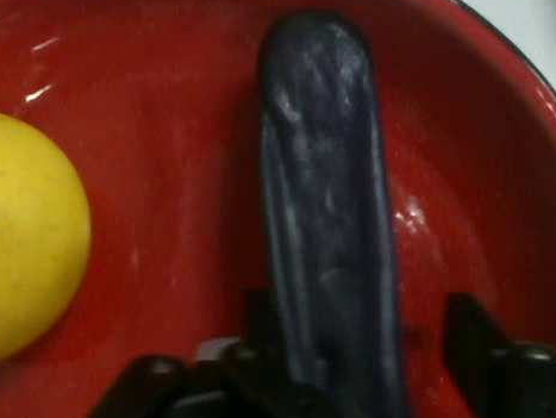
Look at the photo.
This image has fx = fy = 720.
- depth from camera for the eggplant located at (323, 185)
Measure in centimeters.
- 19cm.
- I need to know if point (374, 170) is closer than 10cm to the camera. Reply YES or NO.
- NO.
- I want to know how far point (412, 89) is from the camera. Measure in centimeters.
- 22cm.
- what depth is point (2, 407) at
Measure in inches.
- 9in.
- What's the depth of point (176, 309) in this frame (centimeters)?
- 22cm.
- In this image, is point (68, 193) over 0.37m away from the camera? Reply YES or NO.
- NO.
